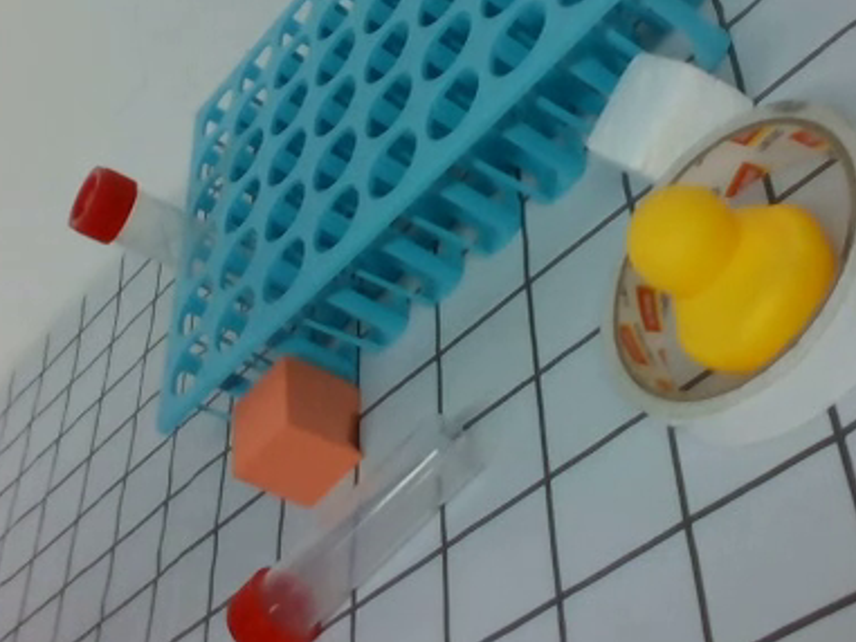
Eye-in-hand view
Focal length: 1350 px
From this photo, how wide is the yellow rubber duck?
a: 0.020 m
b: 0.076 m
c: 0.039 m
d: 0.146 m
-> c
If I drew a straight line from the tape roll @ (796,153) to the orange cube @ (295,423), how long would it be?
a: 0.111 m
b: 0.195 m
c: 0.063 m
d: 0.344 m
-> b
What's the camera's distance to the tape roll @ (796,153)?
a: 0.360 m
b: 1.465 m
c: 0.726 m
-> a
